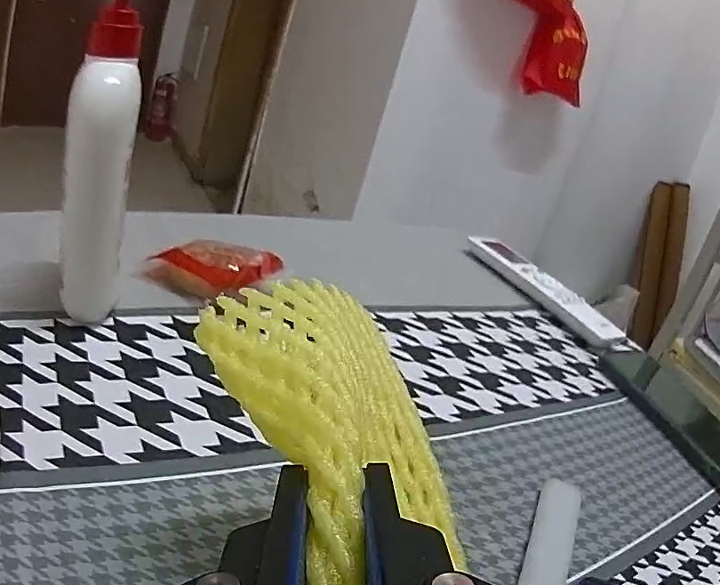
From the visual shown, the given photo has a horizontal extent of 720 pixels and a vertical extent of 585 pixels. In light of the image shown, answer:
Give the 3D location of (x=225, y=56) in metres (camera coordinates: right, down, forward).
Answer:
(-0.655, -1.191, 2.502)

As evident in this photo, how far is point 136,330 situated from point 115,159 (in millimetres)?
99

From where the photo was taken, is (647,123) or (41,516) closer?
(41,516)

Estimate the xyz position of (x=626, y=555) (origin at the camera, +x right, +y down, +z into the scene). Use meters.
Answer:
(0.142, 0.134, 0.238)

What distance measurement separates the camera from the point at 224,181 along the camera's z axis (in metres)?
2.81

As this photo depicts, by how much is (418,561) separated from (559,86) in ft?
5.21

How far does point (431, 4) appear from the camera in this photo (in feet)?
4.03

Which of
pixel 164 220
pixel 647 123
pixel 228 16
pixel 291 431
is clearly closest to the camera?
pixel 291 431

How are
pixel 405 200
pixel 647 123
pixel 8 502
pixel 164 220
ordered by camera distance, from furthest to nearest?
pixel 647 123 > pixel 405 200 > pixel 164 220 > pixel 8 502

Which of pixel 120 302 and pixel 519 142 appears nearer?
pixel 120 302

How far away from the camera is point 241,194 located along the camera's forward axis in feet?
7.12

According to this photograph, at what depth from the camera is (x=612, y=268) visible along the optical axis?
2162mm

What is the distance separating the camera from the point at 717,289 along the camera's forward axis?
134.2 centimetres

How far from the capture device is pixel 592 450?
317mm

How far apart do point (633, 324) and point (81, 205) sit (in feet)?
7.68

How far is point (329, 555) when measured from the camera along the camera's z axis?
4.03 inches

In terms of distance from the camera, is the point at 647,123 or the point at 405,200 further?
the point at 647,123

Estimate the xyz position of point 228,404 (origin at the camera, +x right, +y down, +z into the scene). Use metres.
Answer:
(-0.066, 0.055, 0.265)

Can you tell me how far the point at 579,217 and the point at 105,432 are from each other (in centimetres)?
193.9

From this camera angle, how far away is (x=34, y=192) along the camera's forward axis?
7.206 feet

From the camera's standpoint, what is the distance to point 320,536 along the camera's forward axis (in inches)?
4.09

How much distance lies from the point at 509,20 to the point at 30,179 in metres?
2.26

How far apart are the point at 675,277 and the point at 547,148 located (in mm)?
1008
